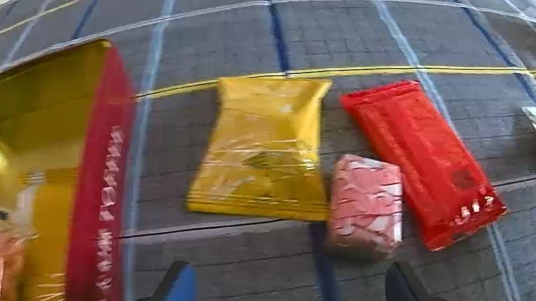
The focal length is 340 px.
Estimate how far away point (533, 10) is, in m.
0.329
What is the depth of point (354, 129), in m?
0.207
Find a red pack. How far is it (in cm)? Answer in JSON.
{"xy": [421, 157], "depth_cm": 18.0}
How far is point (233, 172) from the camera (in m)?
0.176
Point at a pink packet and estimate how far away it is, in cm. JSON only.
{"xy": [365, 206], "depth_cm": 15.2}
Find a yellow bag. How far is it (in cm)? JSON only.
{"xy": [263, 149], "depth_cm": 17.7}
